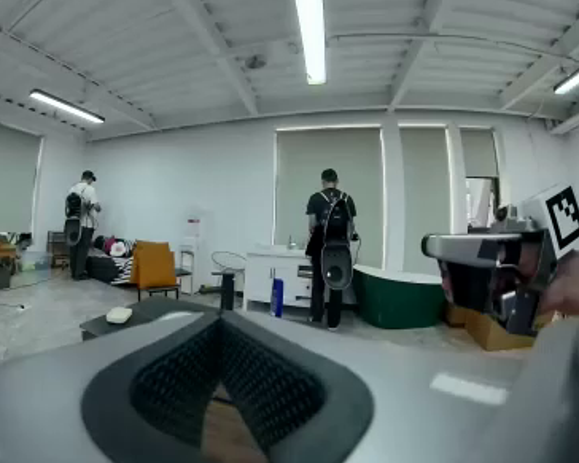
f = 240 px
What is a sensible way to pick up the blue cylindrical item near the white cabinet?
Grip it around its sides, keeping it upright.

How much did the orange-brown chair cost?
Can't tell from the photo.

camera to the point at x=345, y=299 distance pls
~3.31 meters

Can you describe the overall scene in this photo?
It shows a large room with white walls, a white ceiling with strip lights, and pale window blinds. Two people in dark caps wearing backpacks stand facing away from the camera, among furniture such as a chair and a green tub. Part of a gripper device and a black-and-white marker are visible close to the camera on the right.

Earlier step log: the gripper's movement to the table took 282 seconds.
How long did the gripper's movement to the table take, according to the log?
It took 282 seconds.

